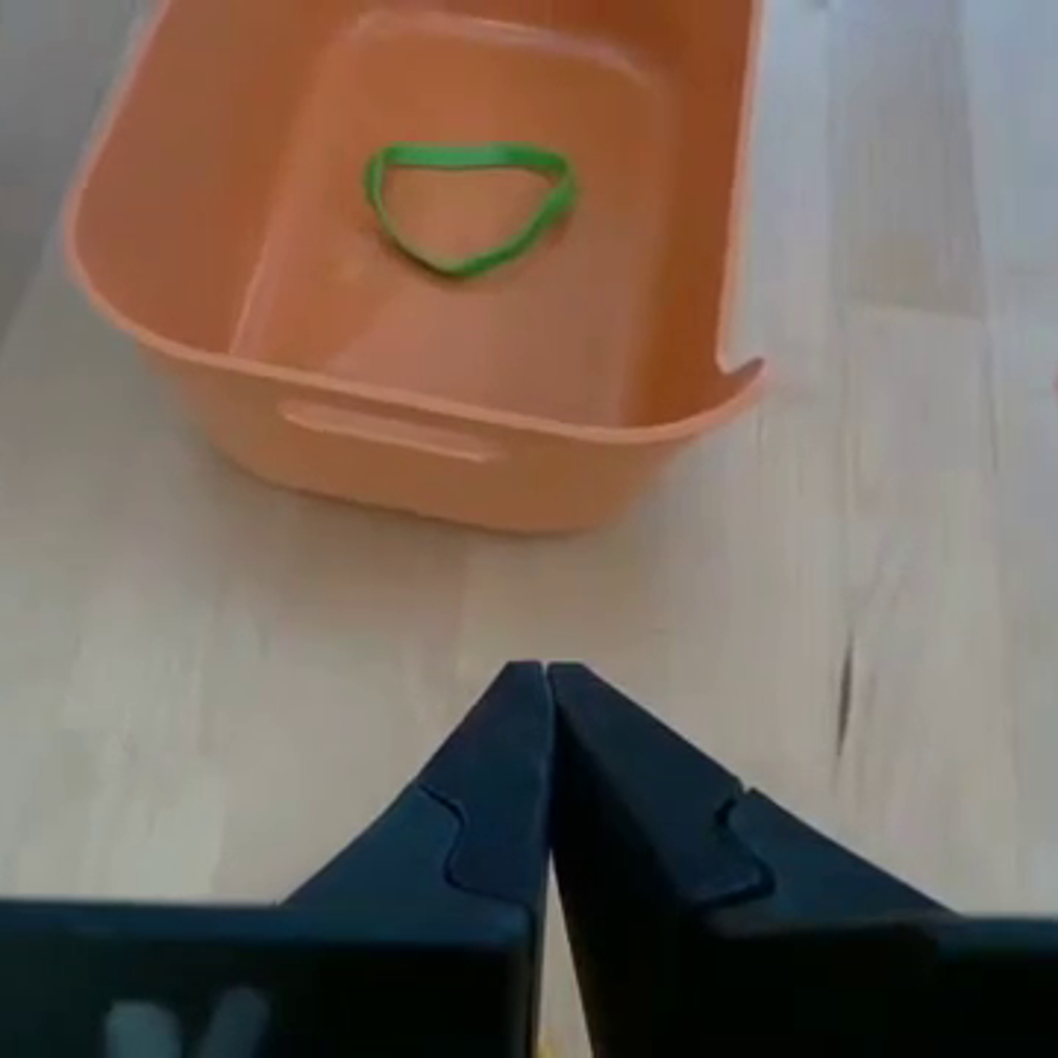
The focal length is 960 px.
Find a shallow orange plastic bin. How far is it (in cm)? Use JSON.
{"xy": [213, 210], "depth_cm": 24.9}
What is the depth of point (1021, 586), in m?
0.248
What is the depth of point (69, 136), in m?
0.297
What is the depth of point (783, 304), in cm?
28.1
